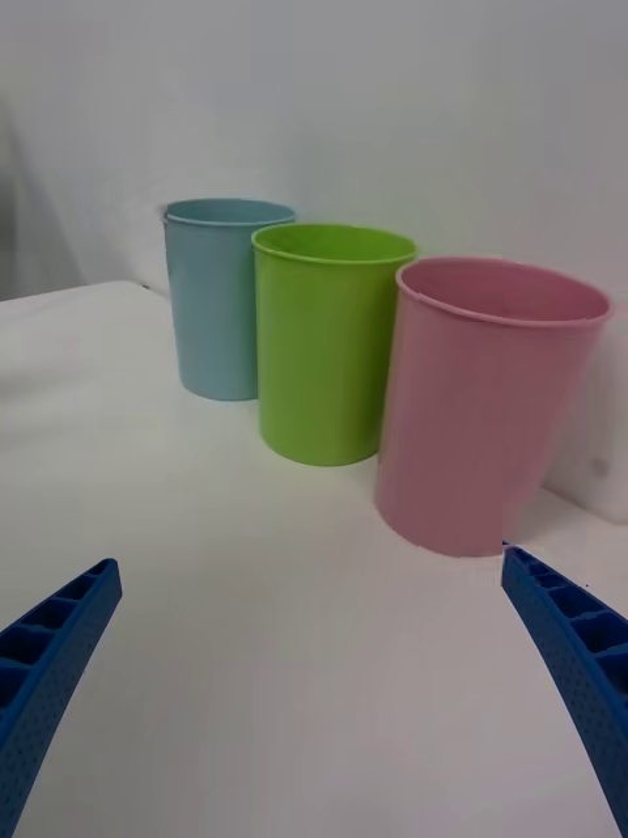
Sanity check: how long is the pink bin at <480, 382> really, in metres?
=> About 0.26 m.
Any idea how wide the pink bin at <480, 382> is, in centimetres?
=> About 14 cm.
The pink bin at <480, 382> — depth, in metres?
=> About 0.37 m.
